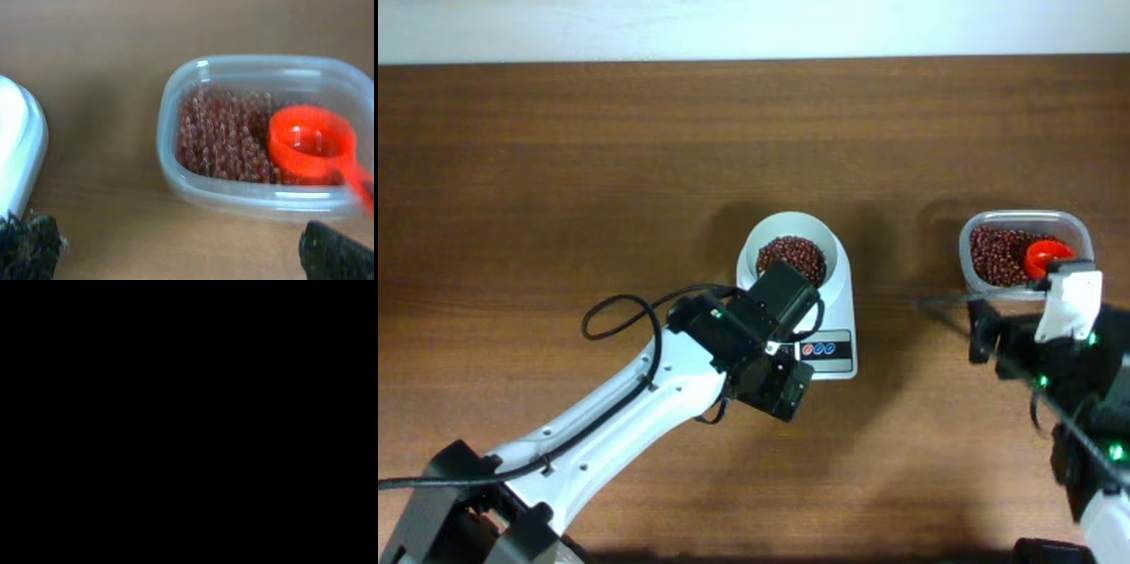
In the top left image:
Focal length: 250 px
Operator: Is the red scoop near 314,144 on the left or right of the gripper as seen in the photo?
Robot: right
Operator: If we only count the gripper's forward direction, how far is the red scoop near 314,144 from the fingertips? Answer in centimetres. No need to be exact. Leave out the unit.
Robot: 11
